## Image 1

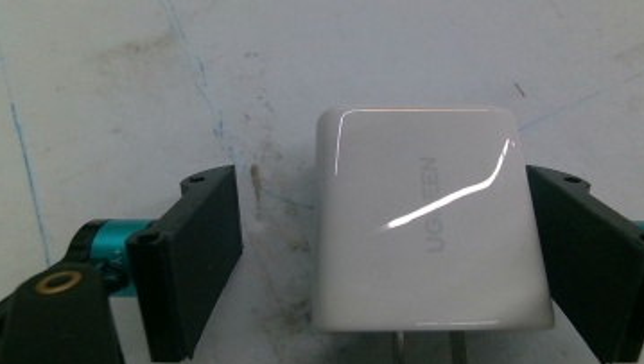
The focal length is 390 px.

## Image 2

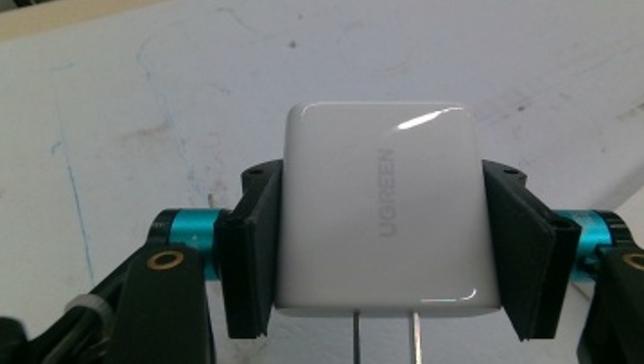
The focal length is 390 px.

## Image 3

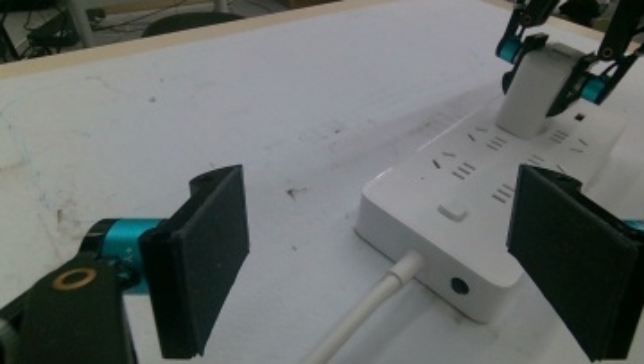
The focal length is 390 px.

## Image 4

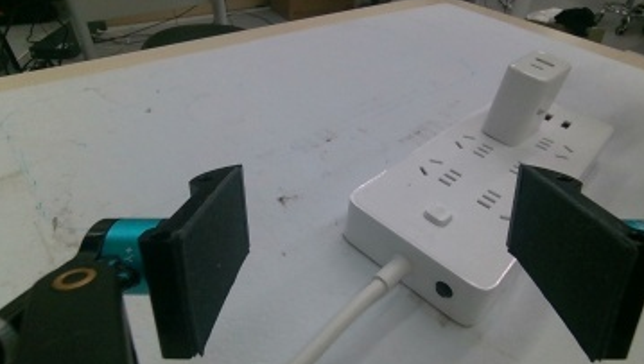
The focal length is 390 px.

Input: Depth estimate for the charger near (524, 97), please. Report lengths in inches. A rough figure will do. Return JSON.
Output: {"answer_in": 9}
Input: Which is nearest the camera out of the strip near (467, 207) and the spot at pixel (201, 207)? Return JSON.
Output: {"answer": "spot at pixel (201, 207)"}
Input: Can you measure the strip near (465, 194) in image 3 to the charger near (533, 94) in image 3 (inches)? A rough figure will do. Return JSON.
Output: {"answer_in": 4}
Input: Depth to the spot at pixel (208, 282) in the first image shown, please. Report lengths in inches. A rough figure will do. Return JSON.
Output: {"answer_in": 3}
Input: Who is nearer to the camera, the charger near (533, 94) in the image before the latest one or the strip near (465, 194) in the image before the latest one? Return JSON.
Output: {"answer": "strip"}
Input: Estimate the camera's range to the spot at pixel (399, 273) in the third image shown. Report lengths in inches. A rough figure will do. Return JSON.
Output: {"answer_in": 7}
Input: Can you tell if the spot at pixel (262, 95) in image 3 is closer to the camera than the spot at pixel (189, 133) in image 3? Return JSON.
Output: {"answer": false}
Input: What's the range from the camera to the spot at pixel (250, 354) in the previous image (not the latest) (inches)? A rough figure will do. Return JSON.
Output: {"answer_in": 7}
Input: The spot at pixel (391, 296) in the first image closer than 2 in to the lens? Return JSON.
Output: {"answer": false}
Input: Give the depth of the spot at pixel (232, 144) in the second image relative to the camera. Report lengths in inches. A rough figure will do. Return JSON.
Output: {"answer_in": 8}
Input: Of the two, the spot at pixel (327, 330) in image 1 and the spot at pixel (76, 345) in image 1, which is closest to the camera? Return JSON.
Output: {"answer": "spot at pixel (76, 345) in image 1"}
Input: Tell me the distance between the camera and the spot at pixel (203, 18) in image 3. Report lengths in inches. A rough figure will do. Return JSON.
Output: {"answer_in": 43}
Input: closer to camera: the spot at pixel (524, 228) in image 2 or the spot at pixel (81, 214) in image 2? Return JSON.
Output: {"answer": "spot at pixel (524, 228) in image 2"}
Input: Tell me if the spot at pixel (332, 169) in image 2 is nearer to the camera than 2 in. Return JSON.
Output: {"answer": false}
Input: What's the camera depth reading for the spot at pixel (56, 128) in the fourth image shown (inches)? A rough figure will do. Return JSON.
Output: {"answer_in": 12}
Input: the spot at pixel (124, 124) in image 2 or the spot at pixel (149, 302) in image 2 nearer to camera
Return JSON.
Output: {"answer": "spot at pixel (149, 302) in image 2"}
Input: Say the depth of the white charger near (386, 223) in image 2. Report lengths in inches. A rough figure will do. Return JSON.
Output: {"answer_in": 4}
